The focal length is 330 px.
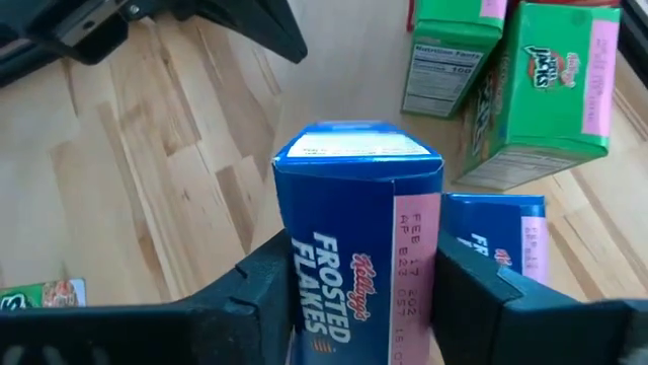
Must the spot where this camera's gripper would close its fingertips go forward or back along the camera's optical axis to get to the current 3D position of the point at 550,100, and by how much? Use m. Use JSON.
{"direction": "forward", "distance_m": 0.038}

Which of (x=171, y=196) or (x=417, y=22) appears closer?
(x=417, y=22)

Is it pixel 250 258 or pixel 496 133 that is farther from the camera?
pixel 496 133

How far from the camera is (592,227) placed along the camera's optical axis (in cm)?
28.7

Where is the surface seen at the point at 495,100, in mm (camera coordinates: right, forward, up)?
(88, 174, 44)

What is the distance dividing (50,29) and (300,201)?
152 millimetres

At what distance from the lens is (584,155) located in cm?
14.7

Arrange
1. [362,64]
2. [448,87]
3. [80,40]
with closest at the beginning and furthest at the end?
[80,40] → [448,87] → [362,64]

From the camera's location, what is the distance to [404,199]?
7.4 centimetres

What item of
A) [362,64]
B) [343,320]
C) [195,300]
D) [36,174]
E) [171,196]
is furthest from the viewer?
[36,174]

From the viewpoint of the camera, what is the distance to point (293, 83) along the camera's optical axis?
0.30 metres

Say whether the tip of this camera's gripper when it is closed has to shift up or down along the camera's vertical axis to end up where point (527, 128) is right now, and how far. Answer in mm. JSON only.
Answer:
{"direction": "up", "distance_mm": 43}

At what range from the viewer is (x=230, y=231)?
13.08 inches

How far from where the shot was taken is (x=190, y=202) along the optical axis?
34.3cm

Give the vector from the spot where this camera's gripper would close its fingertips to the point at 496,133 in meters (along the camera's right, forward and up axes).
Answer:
(0.073, 0.055, 0.044)

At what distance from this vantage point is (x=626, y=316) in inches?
1.47

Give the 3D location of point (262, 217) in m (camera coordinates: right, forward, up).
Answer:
(-0.058, 0.284, -0.029)

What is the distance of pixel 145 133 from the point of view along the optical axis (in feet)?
1.19

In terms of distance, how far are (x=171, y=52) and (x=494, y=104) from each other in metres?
0.35

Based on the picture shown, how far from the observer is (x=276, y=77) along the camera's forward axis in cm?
35.2

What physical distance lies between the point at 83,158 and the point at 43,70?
132 mm

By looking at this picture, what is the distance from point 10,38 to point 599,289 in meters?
0.67

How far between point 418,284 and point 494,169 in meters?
0.14

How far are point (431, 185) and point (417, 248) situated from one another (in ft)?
0.05

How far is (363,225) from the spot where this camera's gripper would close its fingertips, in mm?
35

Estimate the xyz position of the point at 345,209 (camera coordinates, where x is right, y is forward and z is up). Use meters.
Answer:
(0.004, 0.075, -0.006)

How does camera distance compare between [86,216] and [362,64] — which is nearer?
[362,64]
